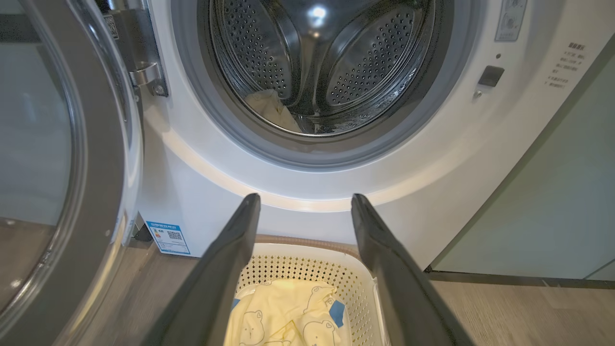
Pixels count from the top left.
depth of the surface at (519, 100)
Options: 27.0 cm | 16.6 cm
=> 27.0 cm
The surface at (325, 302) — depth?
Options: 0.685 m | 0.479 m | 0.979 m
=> 0.479 m
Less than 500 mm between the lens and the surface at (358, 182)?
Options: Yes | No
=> Yes
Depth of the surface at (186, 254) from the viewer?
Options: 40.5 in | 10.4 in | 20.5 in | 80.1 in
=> 20.5 in
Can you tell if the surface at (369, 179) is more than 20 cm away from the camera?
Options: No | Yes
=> Yes
